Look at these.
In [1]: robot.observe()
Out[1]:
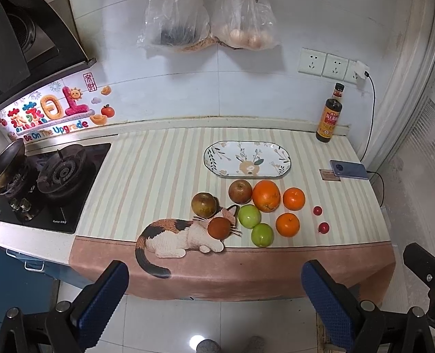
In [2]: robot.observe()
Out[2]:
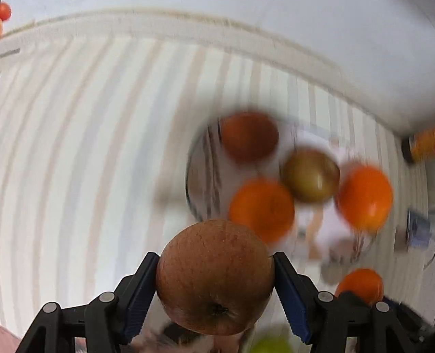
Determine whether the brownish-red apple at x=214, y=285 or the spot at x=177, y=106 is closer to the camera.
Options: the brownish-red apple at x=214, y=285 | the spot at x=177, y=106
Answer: the brownish-red apple at x=214, y=285
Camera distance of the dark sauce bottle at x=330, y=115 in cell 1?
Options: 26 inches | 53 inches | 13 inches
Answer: 26 inches
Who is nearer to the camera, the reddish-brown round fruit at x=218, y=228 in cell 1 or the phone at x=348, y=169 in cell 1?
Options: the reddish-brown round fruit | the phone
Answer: the reddish-brown round fruit
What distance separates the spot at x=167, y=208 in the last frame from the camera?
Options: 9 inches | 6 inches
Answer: 9 inches
